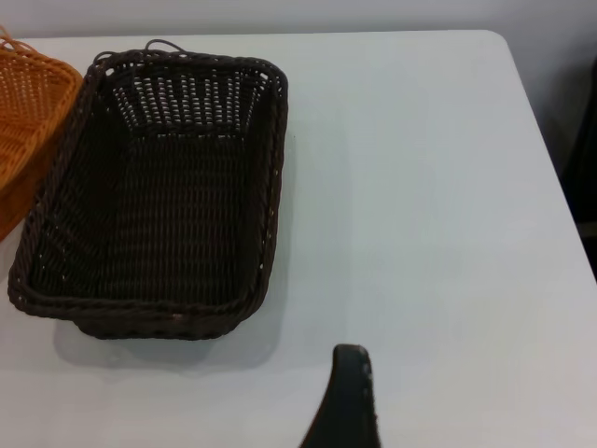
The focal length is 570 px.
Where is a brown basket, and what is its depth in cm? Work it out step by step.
Location: (147, 240)
Edges: (47, 176), (276, 215)
Size in pixels = sqrt((276 - 47)^2 + (215 - 176)^2) = 232 px
Physical size: about 21.0 cm
Depth = focal length * physical size / size in pixels = 570 * 21.0 / 232 = 51.6 cm
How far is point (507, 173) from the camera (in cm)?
60.9
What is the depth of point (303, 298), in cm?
53.2
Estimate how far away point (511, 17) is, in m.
0.78
